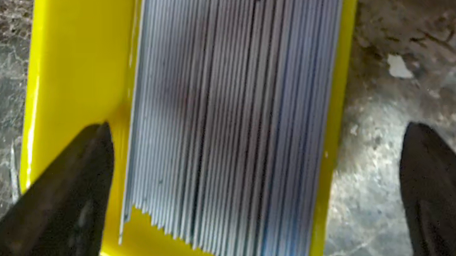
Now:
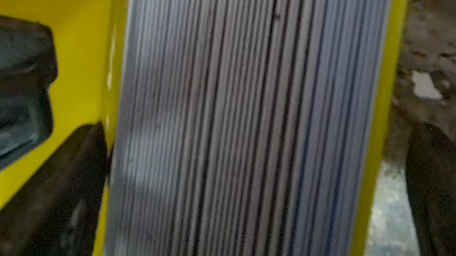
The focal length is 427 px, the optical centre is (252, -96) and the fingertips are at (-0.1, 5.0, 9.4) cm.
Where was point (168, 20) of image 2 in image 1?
[174, 3]
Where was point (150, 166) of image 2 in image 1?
[160, 123]
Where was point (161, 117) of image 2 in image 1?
[169, 82]
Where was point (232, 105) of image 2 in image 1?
[224, 69]
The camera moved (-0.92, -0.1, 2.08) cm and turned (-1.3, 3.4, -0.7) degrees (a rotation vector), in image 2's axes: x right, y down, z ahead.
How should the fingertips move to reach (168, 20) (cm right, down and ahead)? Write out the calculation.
Match in image 1: (174, 3)
Lens distortion: small
Corrected for the turn = (174, 3) rotated by (1.3, -3.4, 0.7) degrees = (147, -7)
Parallax in y = -7 - 20 = -27 px
Pixels from centre = -7 - (-96) = 89 px
Depth = (focal length · move down - pixels from centre · move ahead) / parallax = (427 · (-0.1) - 89 · 2.08) / (-27) = (-42.7 - 185.12) / (-27) = -227.82 / (-27) = 8.4 cm
Right of the camera ≈ -1.7 cm
Down from the camera ≈ 2.1 cm
Offset = (right, down, depth) - fingertips = (-1.7, 2.1, 8.4) - (-0.1, 5.0, 9.4) = (-1.6, -2.9, -1.0) cm
Would closing now pinch that exact spot? no
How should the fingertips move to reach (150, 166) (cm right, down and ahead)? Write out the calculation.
Match in image 1: (160, 123)
Lens distortion: small
Corrected for the turn = (160, 123) rotated by (1.3, -3.4, 0.7) degrees = (132, 113)
Parallax in y = 113 - 166 = -53 px
Pixels from centre = 113 - (-96) = 209 px
Depth = (focal length · move down - pixels from centre · move ahead) / parallax = (427 · (-0.1) - 209 · 2.08) / (-53) = (-42.7 - 434.72) / (-53) = -477.42 / (-53) = 9.0 cm
Right of the camera ≈ -2.2 cm
Down from the camera ≈ 5.2 cm
Offset = (right, down, depth) - fingertips = (-2.2, 5.2, 9.0) - (-0.1, 5.0, 9.4) = (-2.1, 0.2, -0.4) cm
Would closing now pinch that exact spot? maybe
